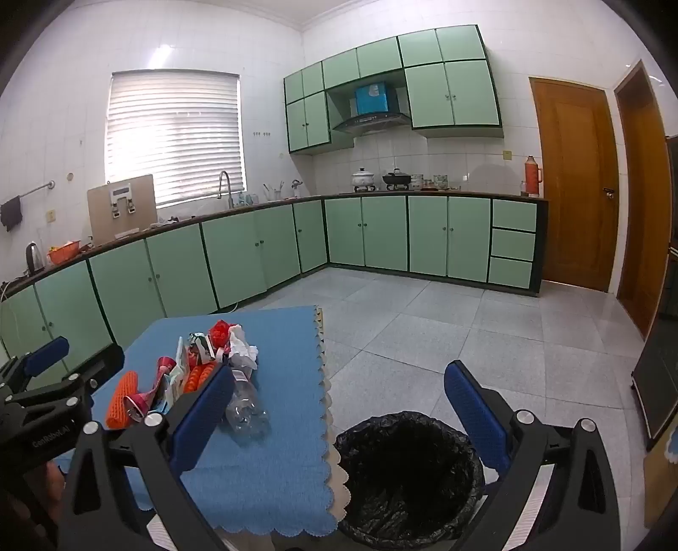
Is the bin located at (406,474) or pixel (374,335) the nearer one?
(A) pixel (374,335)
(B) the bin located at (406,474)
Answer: (B)
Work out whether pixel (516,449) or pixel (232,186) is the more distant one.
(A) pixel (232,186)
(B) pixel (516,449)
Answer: (A)
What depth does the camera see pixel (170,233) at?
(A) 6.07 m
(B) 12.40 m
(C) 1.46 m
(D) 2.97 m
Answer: (C)
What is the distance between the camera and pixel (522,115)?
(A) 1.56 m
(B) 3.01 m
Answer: (A)
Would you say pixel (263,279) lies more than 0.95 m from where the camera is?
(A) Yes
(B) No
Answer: (A)
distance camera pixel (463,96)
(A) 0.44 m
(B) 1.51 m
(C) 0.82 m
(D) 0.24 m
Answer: (B)
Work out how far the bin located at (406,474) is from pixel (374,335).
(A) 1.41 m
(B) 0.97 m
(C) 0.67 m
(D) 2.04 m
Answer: (B)
